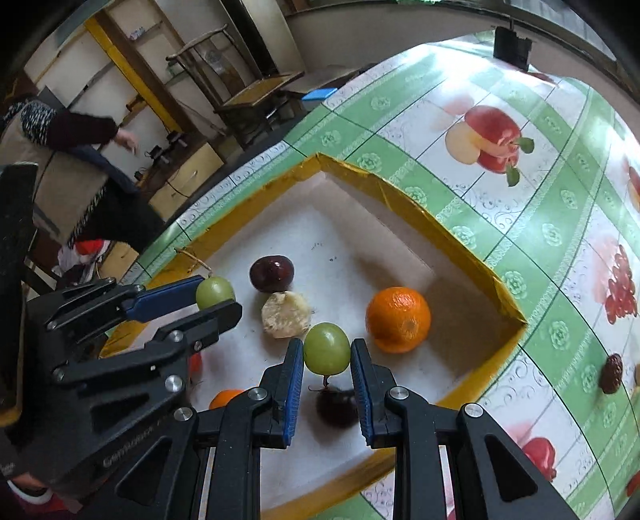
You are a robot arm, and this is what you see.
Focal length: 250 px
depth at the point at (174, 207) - 140.6 cm
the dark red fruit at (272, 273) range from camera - 15.4 cm
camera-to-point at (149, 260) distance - 20.5 cm
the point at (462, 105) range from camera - 16.2 cm
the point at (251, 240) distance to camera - 19.9 cm
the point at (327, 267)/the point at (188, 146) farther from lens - the point at (188, 146)
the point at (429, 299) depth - 14.4 cm
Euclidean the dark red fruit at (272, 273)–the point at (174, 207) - 166.5 cm
